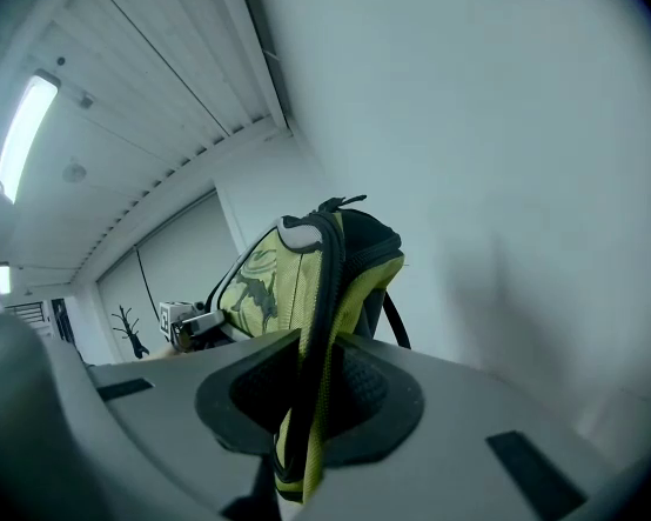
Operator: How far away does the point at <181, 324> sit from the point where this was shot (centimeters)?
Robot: 26.5 centimeters
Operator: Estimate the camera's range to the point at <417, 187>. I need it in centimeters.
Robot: 47.4 centimeters
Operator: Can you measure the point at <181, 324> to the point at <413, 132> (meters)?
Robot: 0.664 meters
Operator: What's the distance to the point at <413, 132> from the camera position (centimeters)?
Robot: 35.9 centimeters
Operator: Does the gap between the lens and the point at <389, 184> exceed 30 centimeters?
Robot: yes
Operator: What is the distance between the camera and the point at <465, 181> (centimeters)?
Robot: 30.3 centimeters
